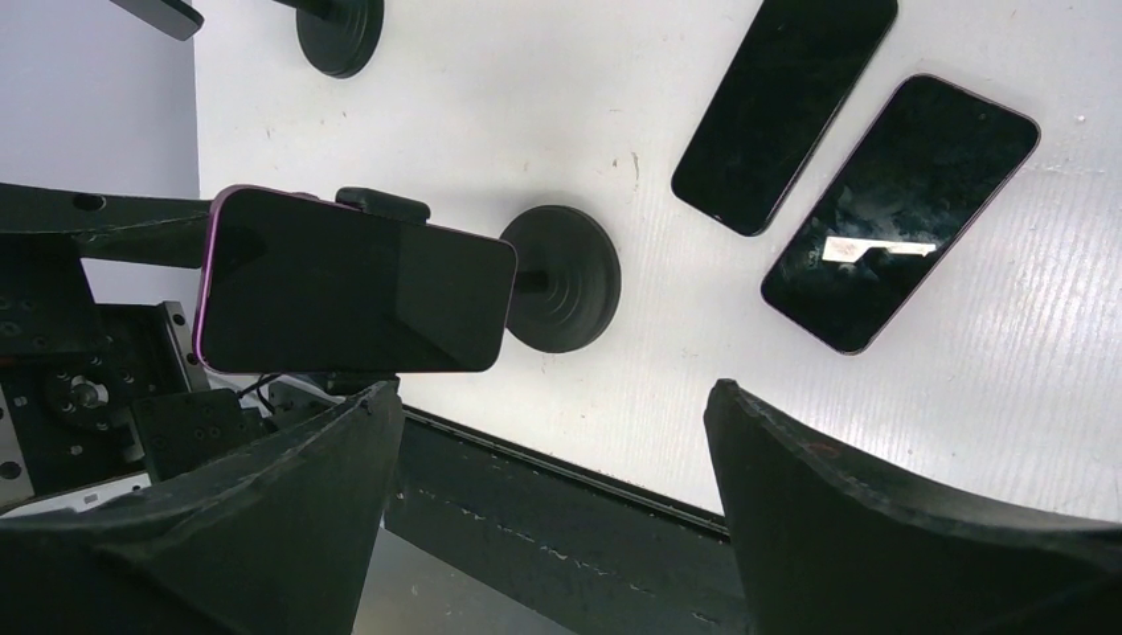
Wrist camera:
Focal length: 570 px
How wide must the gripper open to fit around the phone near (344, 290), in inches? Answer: A grasp on the phone near (344, 290) requires a jaw opening of about 2.6 in.
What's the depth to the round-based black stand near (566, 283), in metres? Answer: The estimated depth of the round-based black stand near (566, 283) from the camera is 0.427 m.
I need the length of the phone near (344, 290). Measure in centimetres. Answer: The estimated length of the phone near (344, 290) is 13.9 cm.
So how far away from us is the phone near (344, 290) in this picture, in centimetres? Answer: The range from the camera to the phone near (344, 290) is 23.4 cm.
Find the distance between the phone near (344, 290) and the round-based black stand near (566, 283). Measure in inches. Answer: The straight-line distance between the phone near (344, 290) and the round-based black stand near (566, 283) is 8.4 in.
